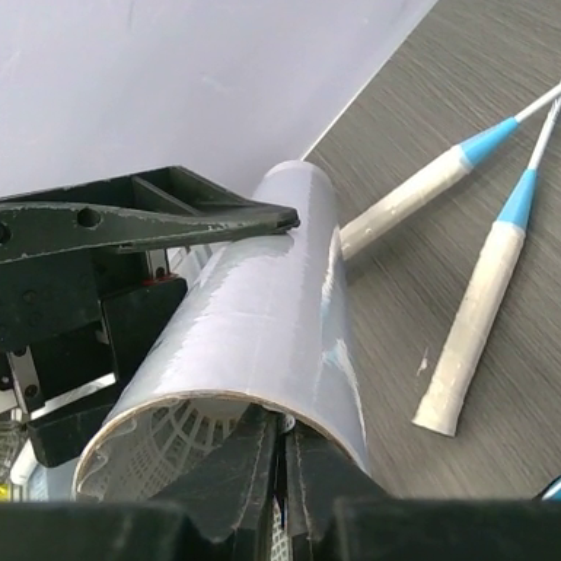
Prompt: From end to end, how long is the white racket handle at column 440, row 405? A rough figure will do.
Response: 16 cm.

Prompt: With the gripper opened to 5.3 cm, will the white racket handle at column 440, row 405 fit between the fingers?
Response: Yes.

